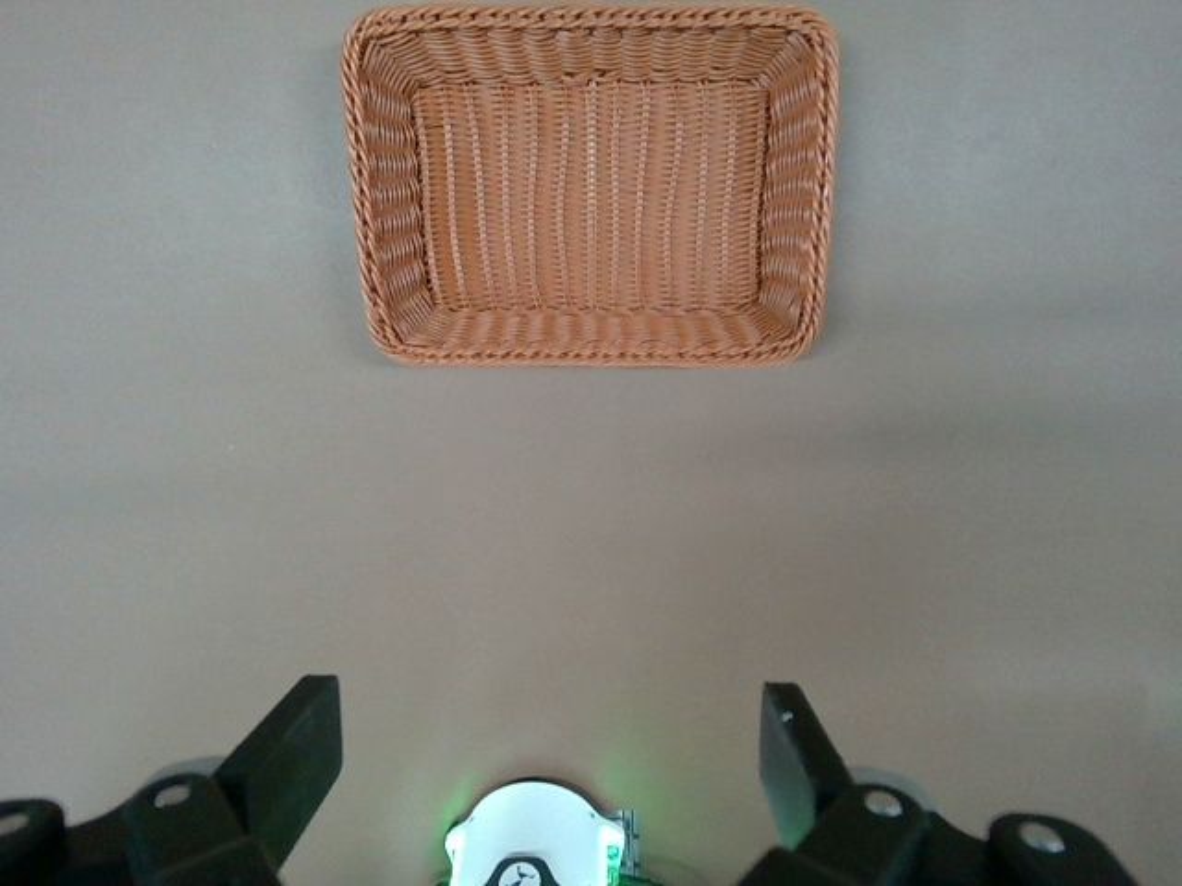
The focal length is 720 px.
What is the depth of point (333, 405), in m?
0.622
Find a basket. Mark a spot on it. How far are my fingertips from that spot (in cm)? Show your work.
Where the fingertips would meet: pixel (551, 721), depth ≈ 16.4 cm
Basket: pixel (593, 183), depth ≈ 56.7 cm
Ahead = object depth - fingertip depth = 56.7 - 16.4 = 40.3 cm
Right of the fingertips ≈ 0.8 cm
Down from the fingertips ≈ -27.5 cm
Total distance = √(ahead² + right² + down²) = √(40.3² + 0.8² + (-27.5)²) = 48.8 cm
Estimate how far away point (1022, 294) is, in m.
0.592
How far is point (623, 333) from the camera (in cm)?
57.1
